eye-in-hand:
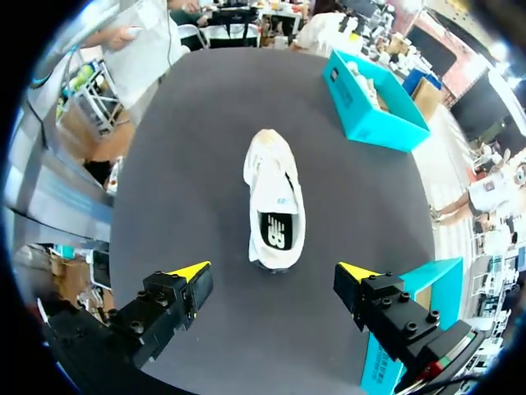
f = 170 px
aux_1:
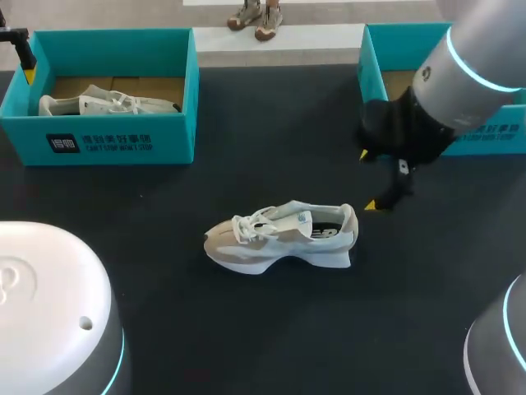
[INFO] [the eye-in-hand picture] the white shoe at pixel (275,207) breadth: 8.9 cm
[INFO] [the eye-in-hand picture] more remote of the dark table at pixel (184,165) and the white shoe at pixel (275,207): the dark table
